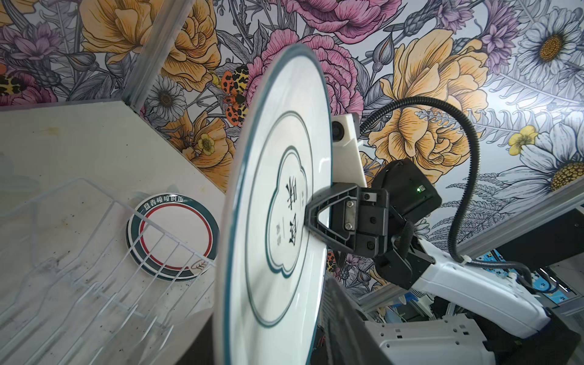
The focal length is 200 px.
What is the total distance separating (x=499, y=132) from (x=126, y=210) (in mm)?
869

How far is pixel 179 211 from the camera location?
451 millimetres

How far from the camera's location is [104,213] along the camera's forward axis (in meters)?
0.364

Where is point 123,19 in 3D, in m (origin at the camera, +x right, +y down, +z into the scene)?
(-0.350, -0.318, 0.445)

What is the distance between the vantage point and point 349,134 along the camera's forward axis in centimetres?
21.5

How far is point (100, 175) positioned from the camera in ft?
1.313

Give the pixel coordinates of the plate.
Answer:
(277, 158)

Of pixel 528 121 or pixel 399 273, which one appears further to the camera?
pixel 528 121

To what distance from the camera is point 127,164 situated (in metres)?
0.455

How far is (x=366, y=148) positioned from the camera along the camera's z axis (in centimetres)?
57.9

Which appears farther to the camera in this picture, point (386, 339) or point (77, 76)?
point (77, 76)

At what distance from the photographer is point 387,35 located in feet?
1.563

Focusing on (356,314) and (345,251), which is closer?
(356,314)

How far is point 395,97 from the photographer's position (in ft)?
1.711

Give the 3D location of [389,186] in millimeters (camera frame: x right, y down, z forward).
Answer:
(137, 14, 268)

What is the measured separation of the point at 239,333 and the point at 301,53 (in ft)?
0.350

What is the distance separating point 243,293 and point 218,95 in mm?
601

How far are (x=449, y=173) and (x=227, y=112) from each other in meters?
0.649
